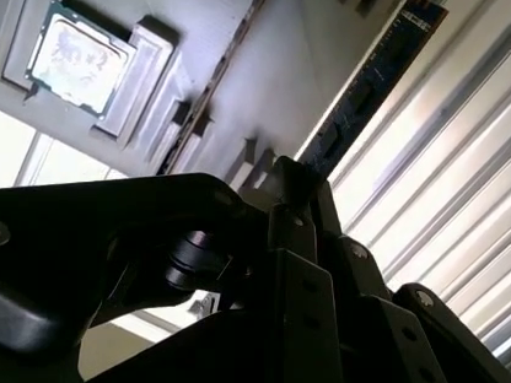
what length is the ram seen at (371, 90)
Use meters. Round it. Roughly 0.06 m
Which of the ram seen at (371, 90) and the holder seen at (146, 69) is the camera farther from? The holder
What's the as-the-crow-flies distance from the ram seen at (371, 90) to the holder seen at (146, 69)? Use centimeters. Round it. Roughly 11 cm
